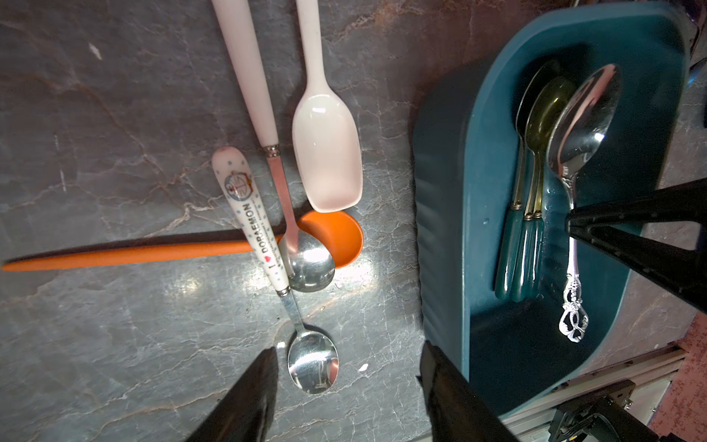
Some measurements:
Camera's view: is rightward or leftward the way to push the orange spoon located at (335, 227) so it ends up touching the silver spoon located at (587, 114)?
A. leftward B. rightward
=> B
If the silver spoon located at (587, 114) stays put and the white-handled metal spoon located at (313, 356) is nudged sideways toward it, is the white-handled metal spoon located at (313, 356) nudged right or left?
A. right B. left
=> A
